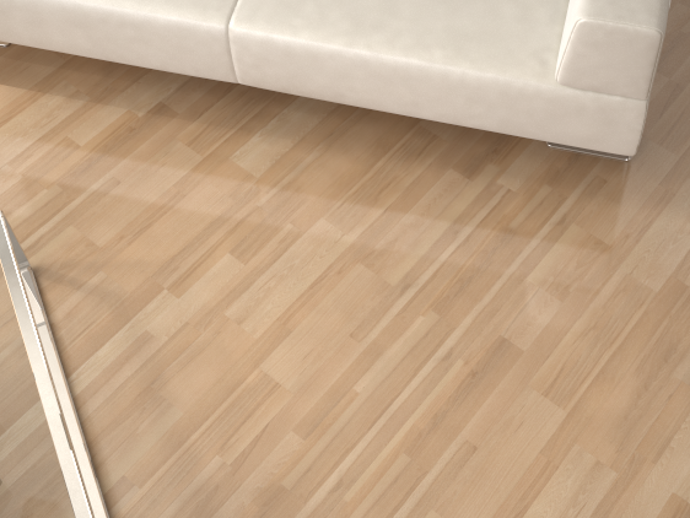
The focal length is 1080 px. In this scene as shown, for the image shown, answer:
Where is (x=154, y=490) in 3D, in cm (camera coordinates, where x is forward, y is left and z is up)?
(212, 35, -42)

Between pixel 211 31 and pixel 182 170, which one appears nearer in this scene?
pixel 211 31

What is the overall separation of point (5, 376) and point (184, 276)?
48 cm

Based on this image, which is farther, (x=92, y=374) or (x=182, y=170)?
(x=182, y=170)

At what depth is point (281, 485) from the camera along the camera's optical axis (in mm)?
2108

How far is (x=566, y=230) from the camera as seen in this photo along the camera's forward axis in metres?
2.36

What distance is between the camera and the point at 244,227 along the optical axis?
242cm

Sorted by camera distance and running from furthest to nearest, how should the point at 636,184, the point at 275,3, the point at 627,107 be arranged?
the point at 636,184
the point at 275,3
the point at 627,107

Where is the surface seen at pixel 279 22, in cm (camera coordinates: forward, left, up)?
(222, 14, 49)

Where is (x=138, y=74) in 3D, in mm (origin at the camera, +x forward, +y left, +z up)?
(2681, 512, 458)

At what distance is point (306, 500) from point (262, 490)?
85 millimetres

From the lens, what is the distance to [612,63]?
1993 millimetres

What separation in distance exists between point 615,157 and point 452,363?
25.5 inches

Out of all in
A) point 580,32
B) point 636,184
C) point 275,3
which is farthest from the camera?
point 636,184

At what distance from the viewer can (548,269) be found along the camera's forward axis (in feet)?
7.59

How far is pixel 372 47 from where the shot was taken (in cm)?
218

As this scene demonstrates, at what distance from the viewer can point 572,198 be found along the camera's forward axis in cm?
241

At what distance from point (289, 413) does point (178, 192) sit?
0.60 metres

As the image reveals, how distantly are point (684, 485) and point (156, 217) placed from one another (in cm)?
124

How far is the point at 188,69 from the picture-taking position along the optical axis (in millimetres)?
2384

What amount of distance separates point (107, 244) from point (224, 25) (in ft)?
1.81

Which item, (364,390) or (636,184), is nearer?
(364,390)

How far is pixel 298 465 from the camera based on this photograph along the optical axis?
2126 millimetres
